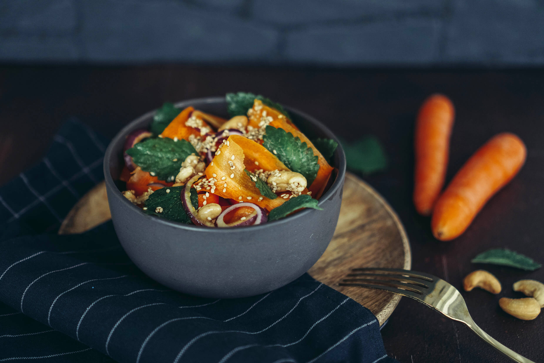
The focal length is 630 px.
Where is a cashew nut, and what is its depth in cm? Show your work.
Location: (286, 181)
Edges: (266, 179), (307, 183)
Span in pixels = sqrt((307 - 266)**2 + (183 - 179)**2) = 41 px
Actual span ~ 2.4 cm
Depth = focal length * actual span / span in pixels = 630 * 2.4 / 41 = 36.9 cm
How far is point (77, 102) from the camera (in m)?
0.66
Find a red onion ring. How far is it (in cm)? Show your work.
Location: (249, 218)
Edges: (215, 219), (266, 213)
Span in pixels = sqrt((266 - 215)**2 + (219 - 213)**2) = 51 px
Actual span ~ 2.9 cm
Depth = focal length * actual span / span in pixels = 630 * 2.9 / 51 = 35.8 cm
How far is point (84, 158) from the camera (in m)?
0.51
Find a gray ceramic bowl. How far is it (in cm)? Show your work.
Location: (223, 246)
Edges: (113, 225), (331, 236)
Span in pixels = sqrt((331 - 113)**2 + (236 - 225)**2) = 218 px
Actual span ~ 12.5 cm
Depth = focal length * actual span / span in pixels = 630 * 12.5 / 218 = 36.1 cm
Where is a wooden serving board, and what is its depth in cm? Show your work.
Location: (344, 252)
Edges: (72, 208), (409, 252)
Span in pixels = sqrt((409 - 72)**2 + (252 - 208)**2) = 340 px
Actual span ~ 24.2 cm
Depth = focal length * actual span / span in pixels = 630 * 24.2 / 340 = 44.8 cm
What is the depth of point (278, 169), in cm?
39.2
